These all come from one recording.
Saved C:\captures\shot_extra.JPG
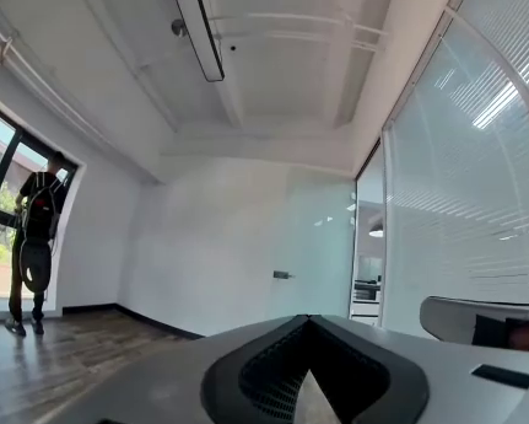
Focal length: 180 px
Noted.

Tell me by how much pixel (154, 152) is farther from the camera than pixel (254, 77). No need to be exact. 49cm
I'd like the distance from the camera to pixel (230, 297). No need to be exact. 212cm
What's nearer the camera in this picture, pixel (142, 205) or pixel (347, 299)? pixel (347, 299)
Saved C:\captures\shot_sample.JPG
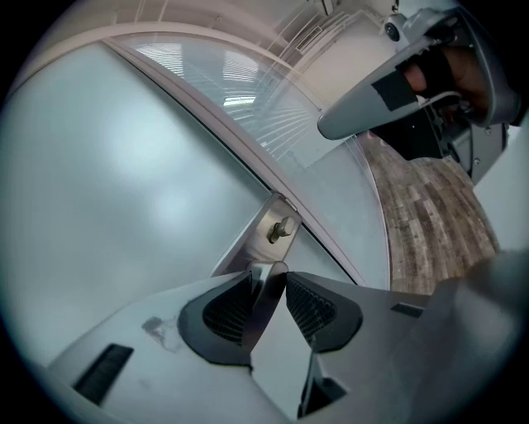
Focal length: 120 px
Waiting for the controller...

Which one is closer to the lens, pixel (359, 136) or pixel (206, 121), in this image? pixel (206, 121)
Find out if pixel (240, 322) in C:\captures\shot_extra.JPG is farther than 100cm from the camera yes
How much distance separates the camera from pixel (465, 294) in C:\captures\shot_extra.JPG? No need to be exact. 38cm
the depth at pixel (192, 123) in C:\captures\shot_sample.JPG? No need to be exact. 18cm
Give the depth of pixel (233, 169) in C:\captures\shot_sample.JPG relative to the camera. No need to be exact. 20cm
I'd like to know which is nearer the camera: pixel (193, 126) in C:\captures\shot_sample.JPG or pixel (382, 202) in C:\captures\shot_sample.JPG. pixel (193, 126) in C:\captures\shot_sample.JPG
